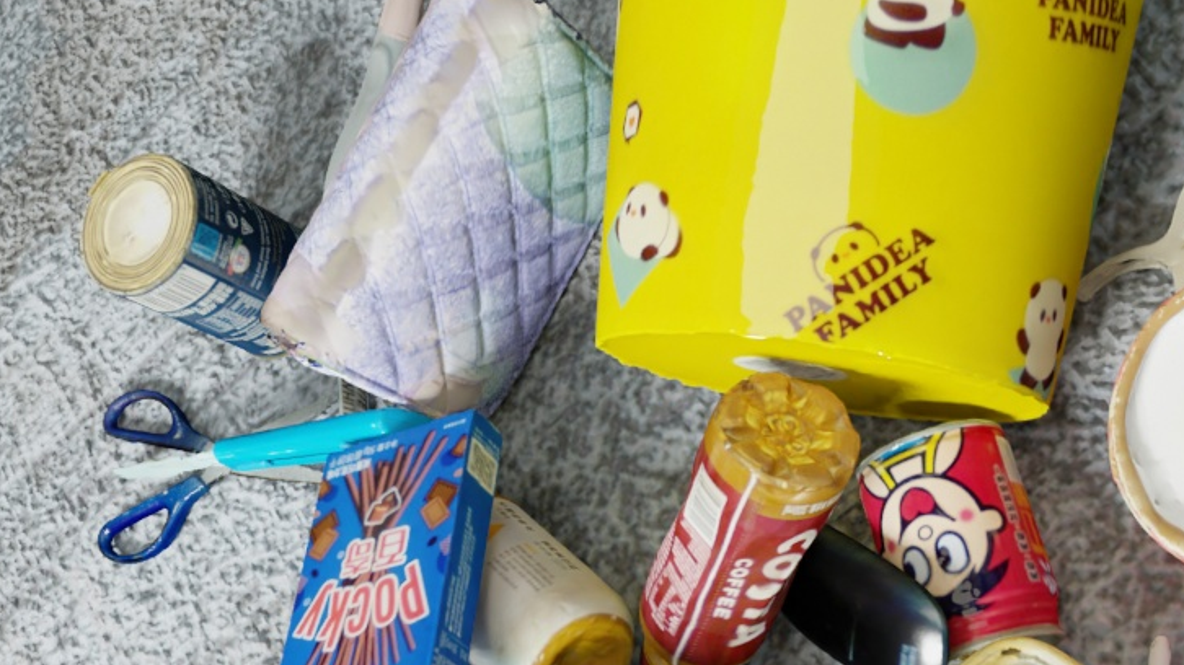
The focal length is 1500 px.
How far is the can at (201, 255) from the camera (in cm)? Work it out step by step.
Edge pixels: (89, 198), (275, 283)
Real size ≈ 10.6 cm
Apparent size = sqrt((275 - 89)^2 + (283 - 198)^2) = 205 px
Distance from the camera = focal length * real size / apparent size = 1500 * 10.6 / 205 = 77.6 cm
